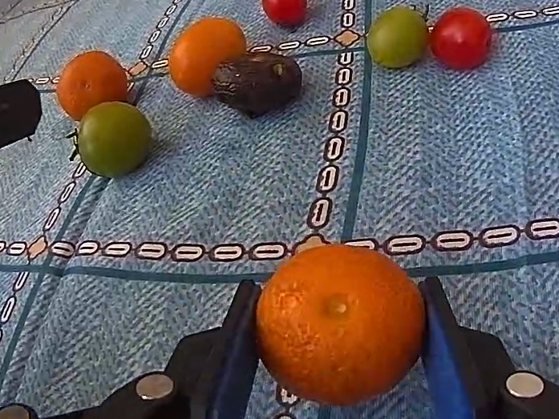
**Question:** Which is the closer of the two, the orange at (x=337, y=316) or the red tomato at (x=462, y=34)?
**Answer:** the orange

**Question:** Can you tell how far the green tomato at (x=399, y=34) is from the camera in centimeters?
**Answer:** about 21.4 cm

**Question:** I'd like to know the width of the green tomato at (x=399, y=34). Use centimeters.
**Answer:** about 2.9 cm

**Question:** In the real world, how wide is the red tomato at (x=462, y=34) in centimeters?
**Answer:** about 2.7 cm

**Question:** width check, the orange at (x=337, y=316) vs 7 cm: is it wider
**Answer:** no

